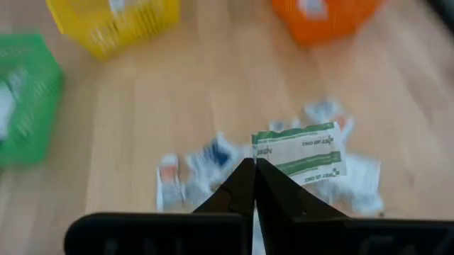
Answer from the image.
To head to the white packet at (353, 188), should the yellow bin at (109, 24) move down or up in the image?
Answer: down
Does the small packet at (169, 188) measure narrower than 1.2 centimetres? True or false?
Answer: false
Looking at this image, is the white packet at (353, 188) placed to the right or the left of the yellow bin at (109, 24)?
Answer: right
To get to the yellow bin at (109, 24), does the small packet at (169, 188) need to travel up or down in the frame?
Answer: up
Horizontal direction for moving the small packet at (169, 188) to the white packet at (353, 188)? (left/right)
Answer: right
